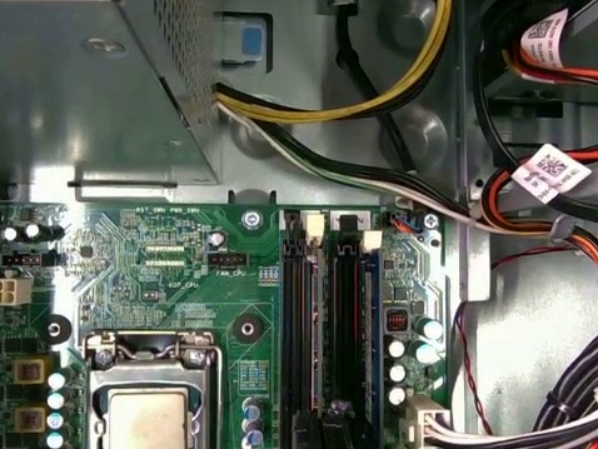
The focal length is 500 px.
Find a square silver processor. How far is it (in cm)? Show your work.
Position in the image: (148, 418)
Edge pixels: (108, 432), (188, 432)
Size in pixels = 188 - 108 = 80 px
True size: about 3.0 cm
Distance from the camera = focal length * true size / size in pixels = 500 * 3.0 / 80 = 18.8 cm
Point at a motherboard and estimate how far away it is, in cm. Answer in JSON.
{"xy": [89, 353], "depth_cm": 19.0}
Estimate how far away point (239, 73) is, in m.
0.213
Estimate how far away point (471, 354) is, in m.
0.217
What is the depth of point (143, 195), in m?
0.199
